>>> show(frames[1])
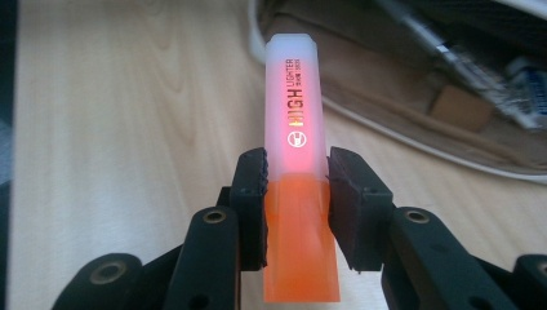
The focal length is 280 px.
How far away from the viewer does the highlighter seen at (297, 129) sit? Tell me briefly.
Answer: Seen from the camera, the highlighter seen at (297, 129) lies at a depth of 9.6 cm.
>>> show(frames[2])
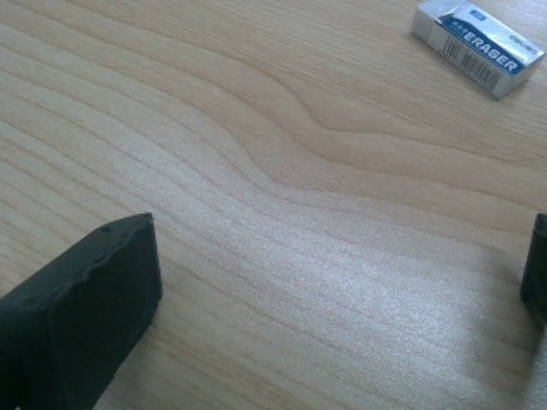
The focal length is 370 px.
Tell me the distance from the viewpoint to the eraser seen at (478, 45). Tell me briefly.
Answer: The estimated depth of the eraser seen at (478, 45) from the camera is 11.6 cm.
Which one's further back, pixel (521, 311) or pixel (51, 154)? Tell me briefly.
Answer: Between pixel (521, 311) and pixel (51, 154), the object deeper in the scene is pixel (51, 154).
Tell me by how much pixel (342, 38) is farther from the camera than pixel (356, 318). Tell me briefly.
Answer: The camera's distance to pixel (342, 38) is greater than its distance to pixel (356, 318) by 4.5 cm.
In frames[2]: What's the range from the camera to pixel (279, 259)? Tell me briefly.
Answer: Pixel (279, 259) is at a depth of 10.0 cm.
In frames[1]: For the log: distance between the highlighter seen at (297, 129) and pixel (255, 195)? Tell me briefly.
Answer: The vector from the highlighter seen at (297, 129) to pixel (255, 195) has a length of 3.5 cm.
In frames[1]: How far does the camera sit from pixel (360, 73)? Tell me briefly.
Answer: Pixel (360, 73) has a depth from the camera of 17.0 cm.
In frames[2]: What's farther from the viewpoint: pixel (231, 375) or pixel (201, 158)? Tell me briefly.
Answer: Seen from the camera, of pixel (231, 375) and pixel (201, 158) the further one is pixel (201, 158).
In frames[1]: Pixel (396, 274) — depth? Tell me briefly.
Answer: Pixel (396, 274) sits 6.4 cm from the camera.
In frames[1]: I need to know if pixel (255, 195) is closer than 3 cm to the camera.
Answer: no
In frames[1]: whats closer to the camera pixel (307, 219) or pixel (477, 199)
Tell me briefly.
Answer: In the depth comparison of pixel (307, 219) and pixel (477, 199), the closer one is pixel (307, 219).
